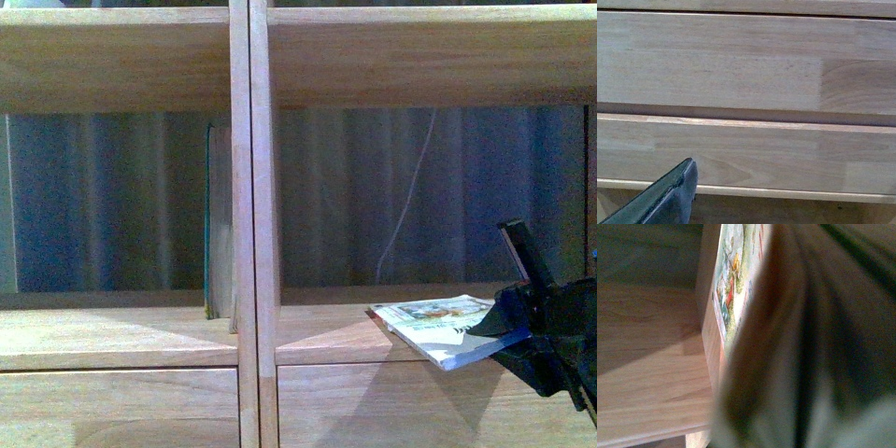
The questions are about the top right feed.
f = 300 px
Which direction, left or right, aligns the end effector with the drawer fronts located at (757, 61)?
left
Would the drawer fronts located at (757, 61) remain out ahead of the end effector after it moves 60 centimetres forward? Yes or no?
no
